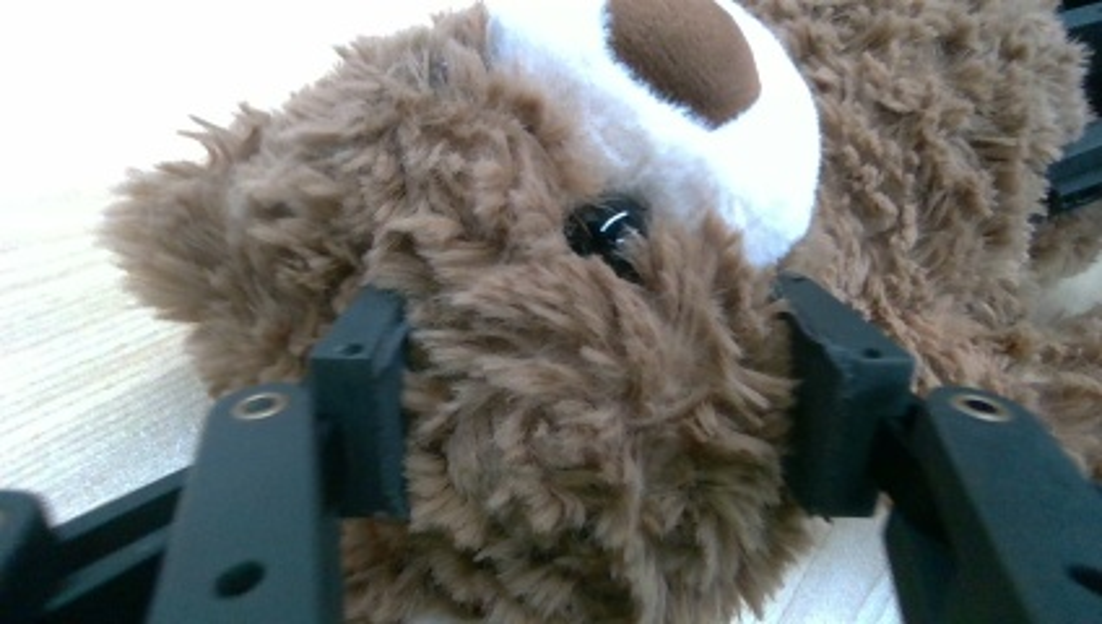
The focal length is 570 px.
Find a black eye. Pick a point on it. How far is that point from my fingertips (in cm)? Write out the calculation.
Where the fingertips would meet: pixel (599, 349), depth ≈ 11.4 cm
Black eye: pixel (606, 222), depth ≈ 9.2 cm
Forward = object depth - fingertip depth = 9.2 - 11.4 = -2.2 cm
Right of the fingertips ≈ -0.1 cm
Down from the fingertips ≈ -2.2 cm
Straight-line distance = √(forward² + right² + down²) = √((-2.2)² + (-0.1)² + (-2.2)²) = 3.1 cm
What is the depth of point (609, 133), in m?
0.093
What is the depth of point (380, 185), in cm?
9.4
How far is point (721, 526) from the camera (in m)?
0.086
